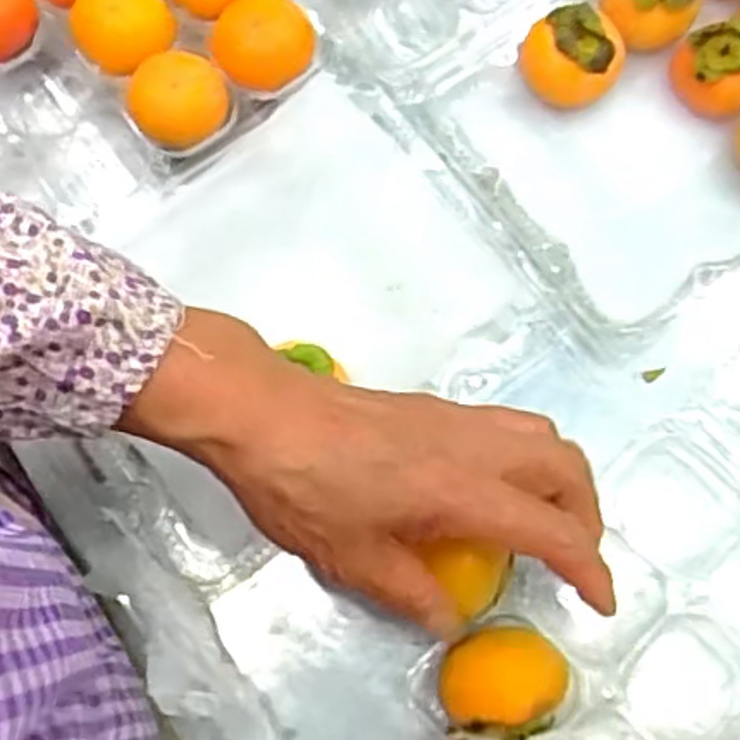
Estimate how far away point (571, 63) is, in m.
0.466
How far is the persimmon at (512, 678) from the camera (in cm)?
39.2
